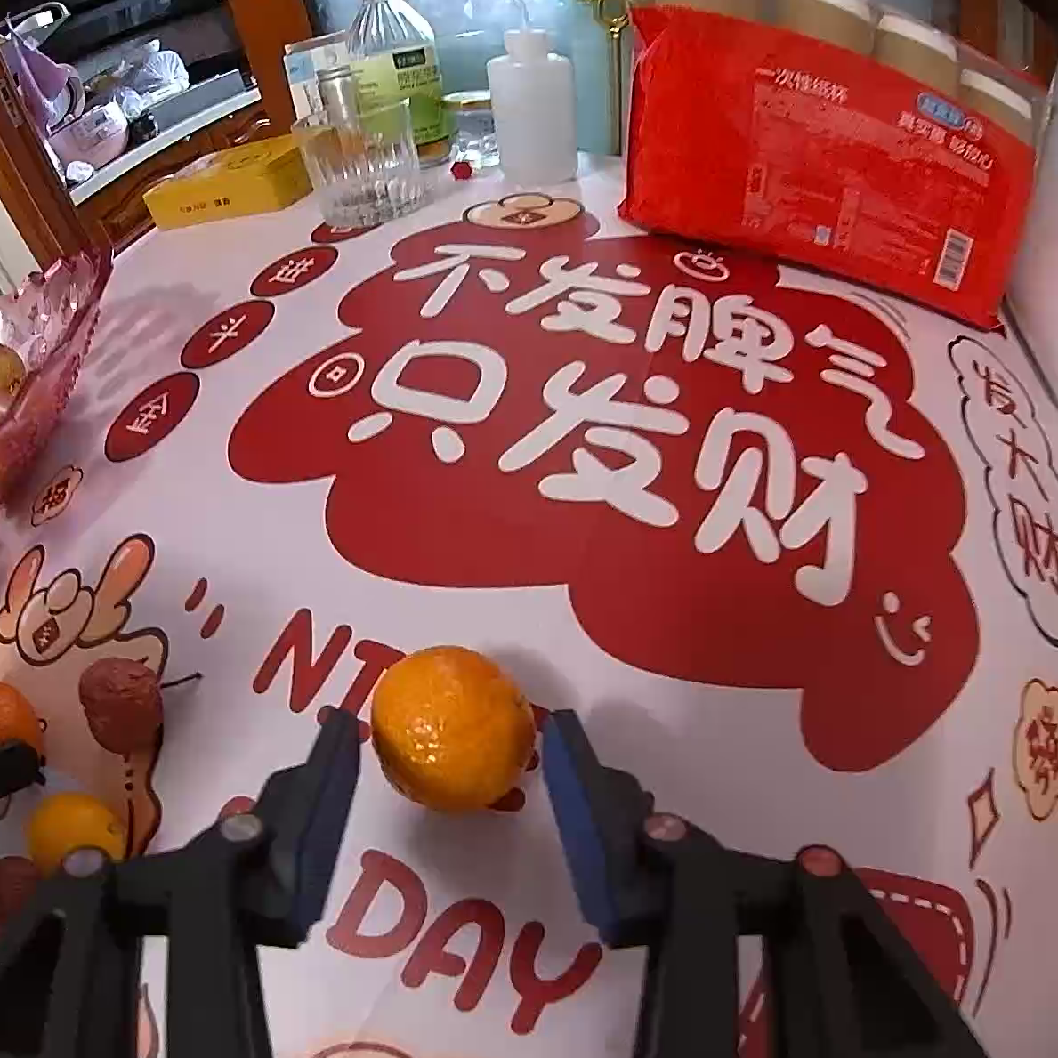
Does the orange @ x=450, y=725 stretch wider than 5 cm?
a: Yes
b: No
b: No
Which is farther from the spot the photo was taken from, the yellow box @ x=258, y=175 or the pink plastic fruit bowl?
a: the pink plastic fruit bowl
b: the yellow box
b: the yellow box
